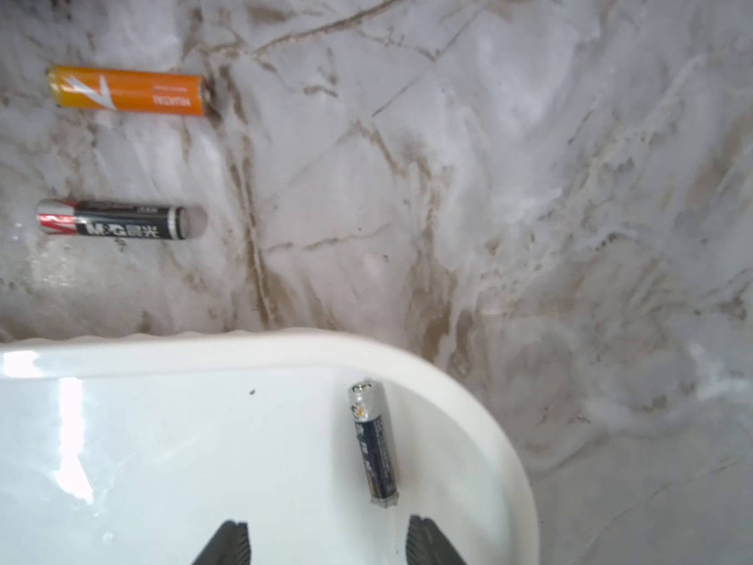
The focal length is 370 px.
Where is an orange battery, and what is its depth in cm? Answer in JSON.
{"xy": [82, 88], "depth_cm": 10.7}
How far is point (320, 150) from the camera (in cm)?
12.2
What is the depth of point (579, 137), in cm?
12.9
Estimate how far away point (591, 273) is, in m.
0.138
